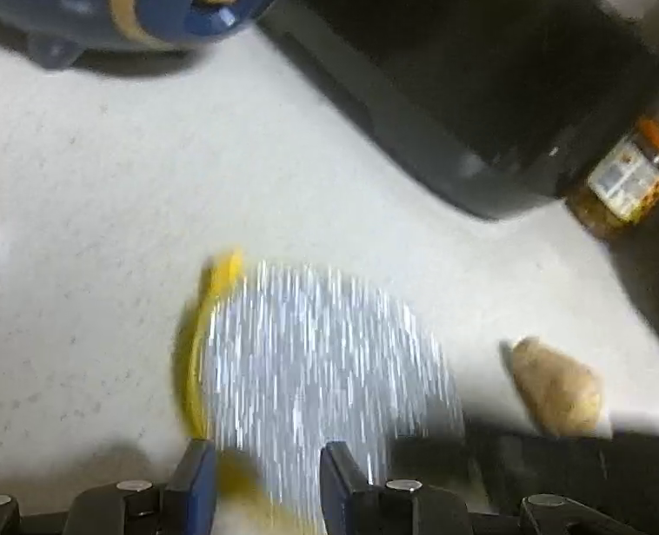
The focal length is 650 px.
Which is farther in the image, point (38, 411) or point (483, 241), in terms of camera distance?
point (483, 241)

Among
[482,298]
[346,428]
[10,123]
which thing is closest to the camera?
[346,428]

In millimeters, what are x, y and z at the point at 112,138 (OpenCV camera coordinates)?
(-100, -61, 285)

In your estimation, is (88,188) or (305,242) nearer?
(88,188)

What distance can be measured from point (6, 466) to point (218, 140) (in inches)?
8.42

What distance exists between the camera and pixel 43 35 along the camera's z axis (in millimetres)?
274

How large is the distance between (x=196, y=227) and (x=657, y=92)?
0.319m

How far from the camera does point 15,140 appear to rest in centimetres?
24.9

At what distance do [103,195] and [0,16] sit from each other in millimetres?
108

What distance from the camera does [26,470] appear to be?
0.164m

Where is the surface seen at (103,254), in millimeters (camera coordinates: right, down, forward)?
(-86, -5, 235)

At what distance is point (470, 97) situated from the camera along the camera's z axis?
374mm

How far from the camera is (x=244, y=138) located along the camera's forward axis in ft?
1.138

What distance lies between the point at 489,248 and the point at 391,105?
0.115 meters

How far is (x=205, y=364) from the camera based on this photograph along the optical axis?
209 millimetres

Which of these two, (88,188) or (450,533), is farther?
(88,188)

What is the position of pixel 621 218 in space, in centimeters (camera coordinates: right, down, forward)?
(26.8, -4.7, 55.1)

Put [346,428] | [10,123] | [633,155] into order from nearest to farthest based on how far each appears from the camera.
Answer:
[346,428] → [10,123] → [633,155]

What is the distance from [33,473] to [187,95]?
0.239 meters

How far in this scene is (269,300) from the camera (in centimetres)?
23.1

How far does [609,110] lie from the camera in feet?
1.242

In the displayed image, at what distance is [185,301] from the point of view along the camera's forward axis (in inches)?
9.63

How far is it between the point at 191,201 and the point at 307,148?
0.112 metres
